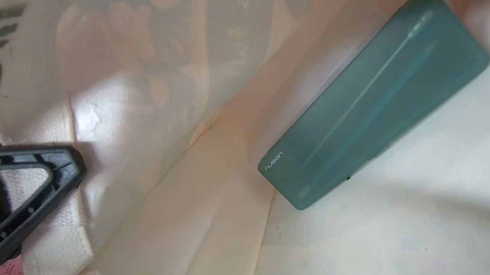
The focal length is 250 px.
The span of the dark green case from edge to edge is 70 millimetres.
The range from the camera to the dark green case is 178 millimetres.
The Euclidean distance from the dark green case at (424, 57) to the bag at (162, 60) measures 179 millimetres.
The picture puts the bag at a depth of 151 millimetres.
